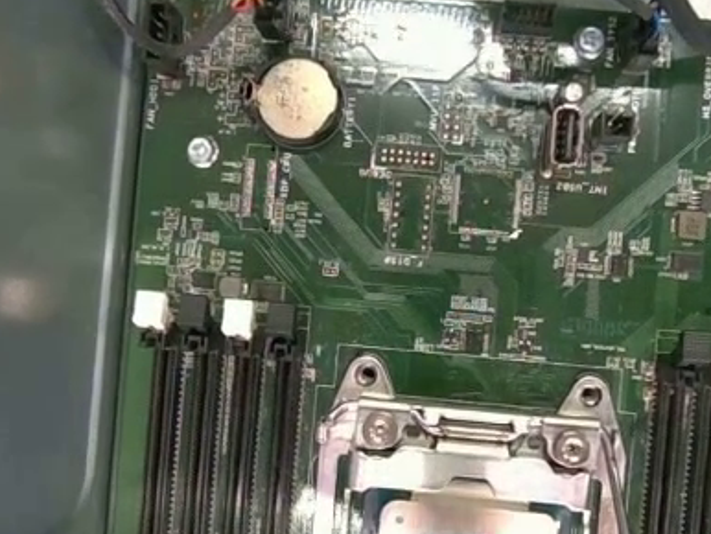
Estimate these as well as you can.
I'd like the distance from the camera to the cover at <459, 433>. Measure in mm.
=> ~174 mm
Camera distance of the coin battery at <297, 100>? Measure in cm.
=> ~18.0 cm
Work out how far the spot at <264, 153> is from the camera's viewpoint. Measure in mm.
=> ~187 mm
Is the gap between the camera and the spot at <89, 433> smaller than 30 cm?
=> Yep
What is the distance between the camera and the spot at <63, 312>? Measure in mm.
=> ~166 mm
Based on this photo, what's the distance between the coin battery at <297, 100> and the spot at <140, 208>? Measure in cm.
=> ~4.9 cm
